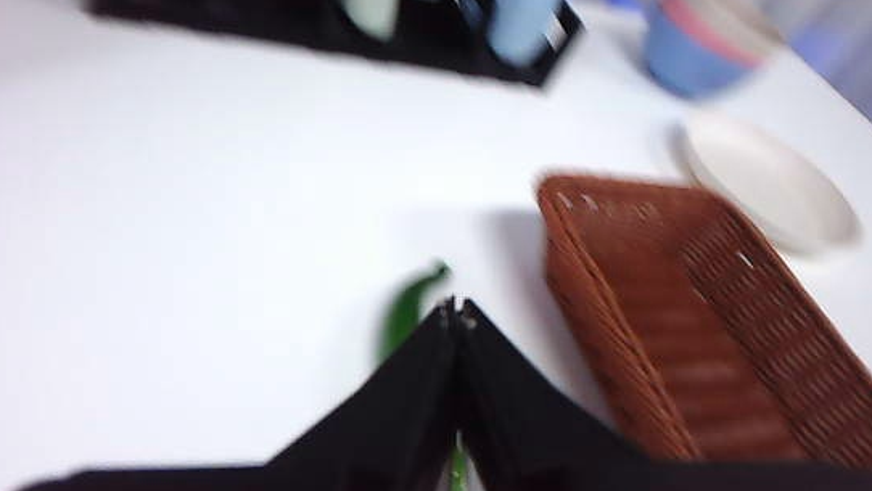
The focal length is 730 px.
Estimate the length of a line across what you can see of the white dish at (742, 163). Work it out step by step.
Actual size ≈ 18.9 cm
Opposite edges: (689, 119), (844, 244)
Size in the image = √((844 - 689)² + (244 - 119)²) = 199 px
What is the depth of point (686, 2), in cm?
78.0
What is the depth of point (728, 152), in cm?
77.9
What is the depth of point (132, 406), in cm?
31.9
